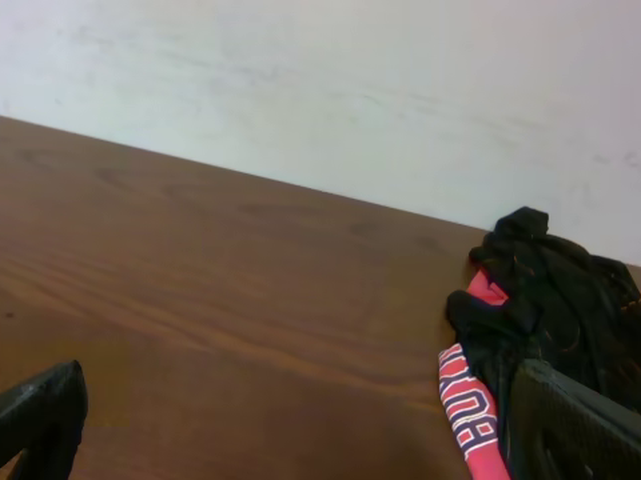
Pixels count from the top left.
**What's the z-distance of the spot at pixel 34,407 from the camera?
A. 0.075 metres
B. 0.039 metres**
A. 0.075 metres

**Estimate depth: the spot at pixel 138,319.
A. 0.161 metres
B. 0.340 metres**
B. 0.340 metres

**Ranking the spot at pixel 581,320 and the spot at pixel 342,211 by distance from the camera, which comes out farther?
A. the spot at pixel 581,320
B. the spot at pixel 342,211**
B. the spot at pixel 342,211

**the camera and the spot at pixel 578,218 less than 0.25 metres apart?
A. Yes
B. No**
B. No

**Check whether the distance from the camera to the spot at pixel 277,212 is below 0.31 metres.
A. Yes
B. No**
B. No

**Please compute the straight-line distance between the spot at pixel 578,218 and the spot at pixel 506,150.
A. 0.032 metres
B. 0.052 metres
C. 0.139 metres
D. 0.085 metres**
C. 0.139 metres

